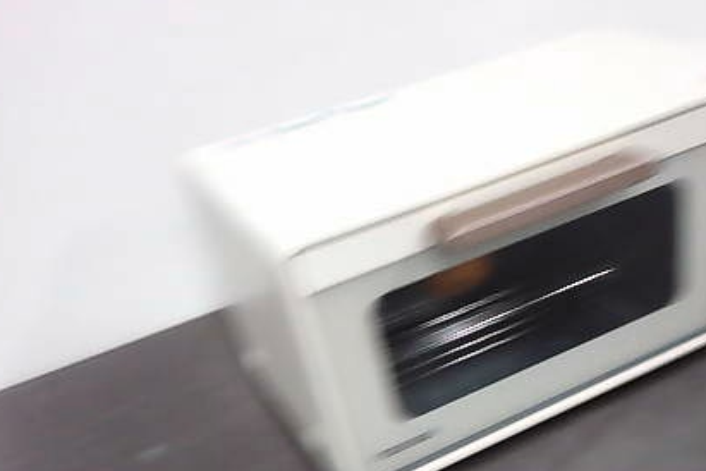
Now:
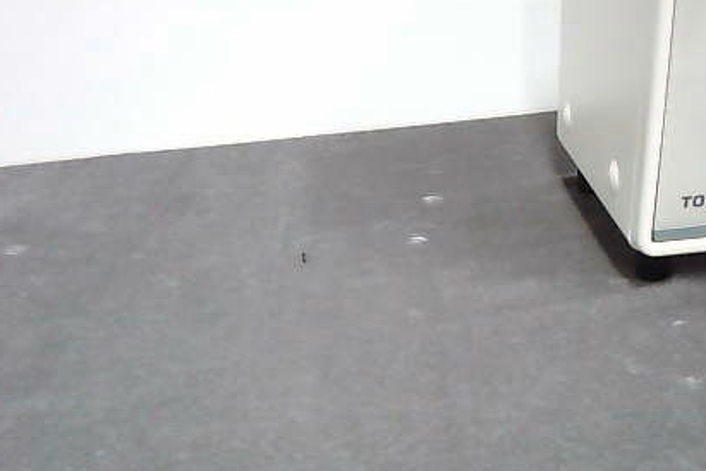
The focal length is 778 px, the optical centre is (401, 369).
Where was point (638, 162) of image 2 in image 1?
[332, 440]
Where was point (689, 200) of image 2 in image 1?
[382, 454]
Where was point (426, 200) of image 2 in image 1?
[148, 456]
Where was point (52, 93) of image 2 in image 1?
out of view
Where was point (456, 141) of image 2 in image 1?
[154, 366]
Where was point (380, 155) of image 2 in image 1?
[82, 404]
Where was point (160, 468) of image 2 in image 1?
out of view
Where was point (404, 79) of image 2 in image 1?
[82, 314]
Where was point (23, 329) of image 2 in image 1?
out of view
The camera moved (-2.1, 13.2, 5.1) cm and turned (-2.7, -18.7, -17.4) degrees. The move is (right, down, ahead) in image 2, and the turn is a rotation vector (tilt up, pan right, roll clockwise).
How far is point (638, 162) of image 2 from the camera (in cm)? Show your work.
Same point in image 1: (332, 440)
Lens distortion: small
With the camera's turn undone = (332, 440) rotated by (2.7, 18.7, 17.4) degrees = (572, 419)
Disparity in y = 419 - 162 = 257 px
Pixels from centre = 419 - 369 = 50 px
Depth = (focal length * move down - pixels from centre * move ahead) / disparity = (778 * 13.2 - 50 * 5.1) / 257 = (10269.6 - 255) / 257 = 10014.6 / 257 = 39.0 cm
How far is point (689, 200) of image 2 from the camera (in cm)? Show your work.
Same point in image 1: (382, 454)
Lens distortion: small
With the camera's turn undone = (382, 454) rotated by (2.7, 18.7, 17.4) degrees = (618, 450)
Disparity in y = 450 - 200 = 250 px
Pixels from centre = 450 - 369 = 81 px
Depth = (focal length * move down - pixels from centre * move ahead) / disparity = (778 * 13.2 - 81 * 5.1) / 250 = (10269.6 - 413.1) / 250 = 9856.5 / 250 = 39.4 cm
